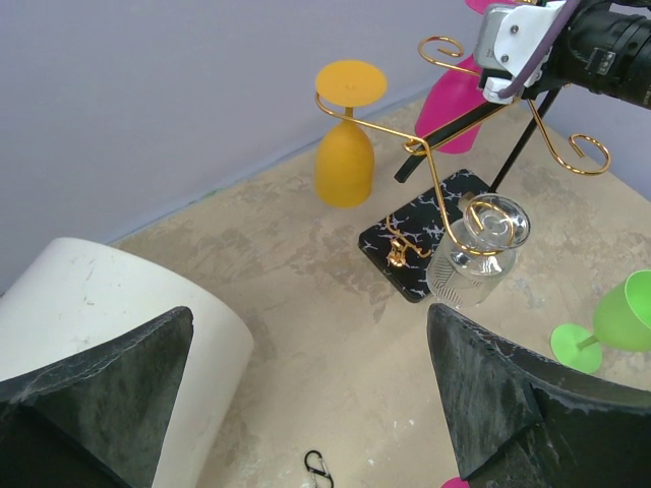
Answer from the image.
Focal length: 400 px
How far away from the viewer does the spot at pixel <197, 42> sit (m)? approx. 0.500m
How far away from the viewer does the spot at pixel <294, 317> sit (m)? approx. 0.575m
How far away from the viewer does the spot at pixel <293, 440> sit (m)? approx. 0.491m
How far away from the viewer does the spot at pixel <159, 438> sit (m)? approx. 0.118m
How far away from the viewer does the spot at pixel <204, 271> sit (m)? approx. 0.604m
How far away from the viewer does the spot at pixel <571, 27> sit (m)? approx. 0.314m
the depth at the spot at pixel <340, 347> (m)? approx. 0.556m
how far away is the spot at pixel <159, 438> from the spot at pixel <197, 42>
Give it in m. approx. 0.512m
